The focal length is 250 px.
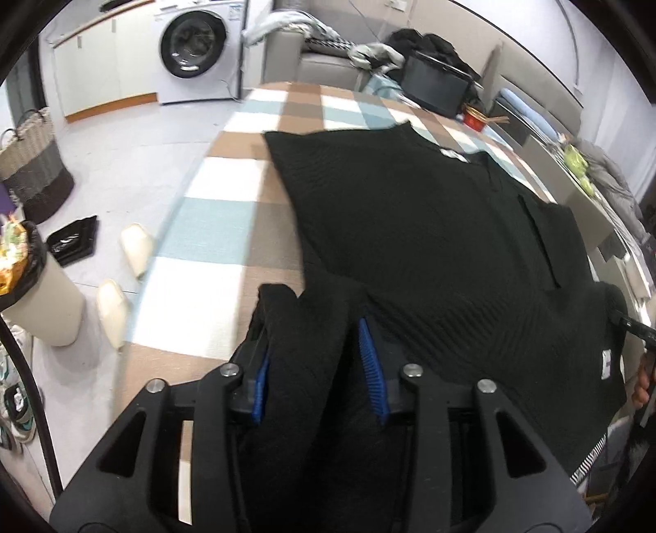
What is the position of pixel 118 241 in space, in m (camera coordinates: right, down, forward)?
(-0.794, -0.061, 0.750)

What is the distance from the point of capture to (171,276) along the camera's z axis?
16.9 cm

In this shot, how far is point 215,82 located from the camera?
139.6cm

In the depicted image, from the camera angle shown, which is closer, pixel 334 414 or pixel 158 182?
pixel 334 414

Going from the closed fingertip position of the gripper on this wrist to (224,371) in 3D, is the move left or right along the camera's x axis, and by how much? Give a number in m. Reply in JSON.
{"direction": "left", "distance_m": 0.031}

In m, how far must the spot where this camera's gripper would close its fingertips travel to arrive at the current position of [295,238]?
0.093

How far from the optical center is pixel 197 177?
23.5 cm

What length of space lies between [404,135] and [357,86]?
1.505 metres

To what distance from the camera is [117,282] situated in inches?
25.86

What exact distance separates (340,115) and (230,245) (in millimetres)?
280

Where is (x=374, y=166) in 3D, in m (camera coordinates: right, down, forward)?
(0.055, -0.093, 0.243)

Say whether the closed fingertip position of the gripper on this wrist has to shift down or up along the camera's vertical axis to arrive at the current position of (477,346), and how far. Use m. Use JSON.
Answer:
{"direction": "down", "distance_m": 0.030}

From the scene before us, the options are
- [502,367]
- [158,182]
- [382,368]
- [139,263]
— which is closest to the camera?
[382,368]

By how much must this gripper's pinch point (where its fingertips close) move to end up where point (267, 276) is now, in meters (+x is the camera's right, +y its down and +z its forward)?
(-0.040, -0.020, 0.052)

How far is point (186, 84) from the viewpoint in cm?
137.1

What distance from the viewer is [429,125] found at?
0.408m

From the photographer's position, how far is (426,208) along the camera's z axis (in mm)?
224

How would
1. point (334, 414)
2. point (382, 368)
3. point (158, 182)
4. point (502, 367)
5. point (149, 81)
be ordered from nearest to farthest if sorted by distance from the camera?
point (382, 368) < point (334, 414) < point (502, 367) < point (158, 182) < point (149, 81)

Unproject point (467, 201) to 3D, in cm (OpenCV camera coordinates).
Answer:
(16.7, -6.4, 24.8)

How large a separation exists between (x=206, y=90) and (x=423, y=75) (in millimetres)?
1520

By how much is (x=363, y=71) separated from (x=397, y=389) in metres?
1.828

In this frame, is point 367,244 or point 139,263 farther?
point 139,263

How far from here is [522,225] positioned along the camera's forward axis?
24.9cm

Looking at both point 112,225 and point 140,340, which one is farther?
point 112,225

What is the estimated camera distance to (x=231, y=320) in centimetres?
16.0

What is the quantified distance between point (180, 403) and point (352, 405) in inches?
3.28

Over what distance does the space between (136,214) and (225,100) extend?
1269 millimetres
